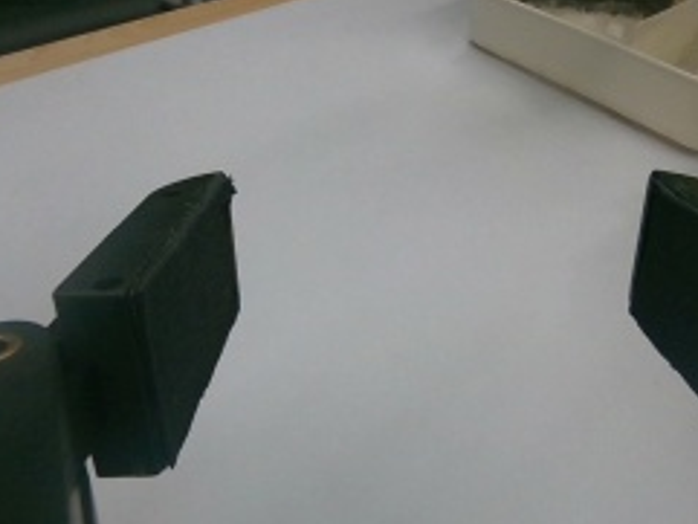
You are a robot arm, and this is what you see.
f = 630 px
(1) Of pixel column 383, row 455 and pixel column 476, row 117, which lies nearer to the camera? Tell me briefly.
Solution: pixel column 383, row 455
(2) How far is pixel column 676, row 403 from me, looking through this camera, in millimetres? Tell me briefly.
Solution: Estimated at 260 millimetres.
(3) Give me the depth of pixel column 670, row 493. Measure in millimetres. Tell me briefly.
Solution: Somewhere near 232 millimetres.
(4) Not the pixel distance, the real one: how far is pixel column 383, row 455 from pixel column 676, row 403, in millimetres? Tell me briefly.
Solution: roughly 129 millimetres
(5) What's the distance to pixel column 209, row 62 from the camera position, in millimetres? Tell me briefly.
Solution: 445 millimetres from the camera.
(6) For this image, determine the depth of pixel column 554, row 24. Measure in millimetres. Tell me briefly.
Solution: Roughly 413 millimetres.
